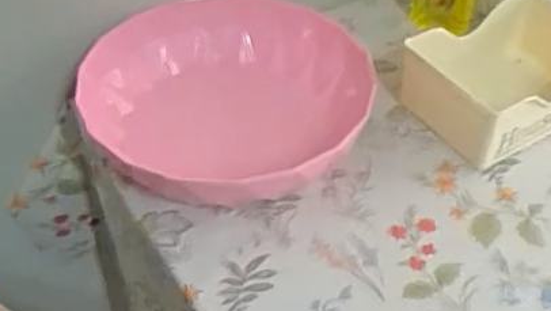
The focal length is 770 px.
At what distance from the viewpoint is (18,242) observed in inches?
31.20

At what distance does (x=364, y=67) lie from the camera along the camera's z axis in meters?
0.71

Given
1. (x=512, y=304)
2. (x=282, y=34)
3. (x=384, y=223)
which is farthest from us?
(x=282, y=34)

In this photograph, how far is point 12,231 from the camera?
2.568 ft

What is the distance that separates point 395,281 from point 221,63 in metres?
0.29

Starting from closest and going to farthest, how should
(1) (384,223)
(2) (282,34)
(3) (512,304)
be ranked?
(3) (512,304)
(1) (384,223)
(2) (282,34)

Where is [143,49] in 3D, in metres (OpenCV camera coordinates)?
(-0.122, -0.098, 0.714)

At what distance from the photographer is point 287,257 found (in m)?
0.57

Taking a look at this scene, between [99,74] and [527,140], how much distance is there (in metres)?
0.36

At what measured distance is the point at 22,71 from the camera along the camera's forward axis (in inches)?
27.79

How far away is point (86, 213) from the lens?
814 mm

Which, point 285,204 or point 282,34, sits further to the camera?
point 282,34

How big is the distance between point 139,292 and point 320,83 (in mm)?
261

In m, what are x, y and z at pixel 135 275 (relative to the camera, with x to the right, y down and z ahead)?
(-0.129, 0.110, 0.712)

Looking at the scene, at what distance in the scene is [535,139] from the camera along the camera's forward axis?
0.65 meters

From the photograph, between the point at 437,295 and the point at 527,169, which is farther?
the point at 527,169

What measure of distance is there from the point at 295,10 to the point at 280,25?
0.064 feet

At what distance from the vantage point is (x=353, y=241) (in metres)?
0.58

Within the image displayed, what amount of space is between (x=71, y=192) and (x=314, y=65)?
10.55 inches

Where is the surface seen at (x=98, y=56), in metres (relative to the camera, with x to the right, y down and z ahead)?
(-0.147, -0.082, 0.644)

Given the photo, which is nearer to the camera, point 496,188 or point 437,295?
point 437,295

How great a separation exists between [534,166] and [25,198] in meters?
0.48

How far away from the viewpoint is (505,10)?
27.36 inches
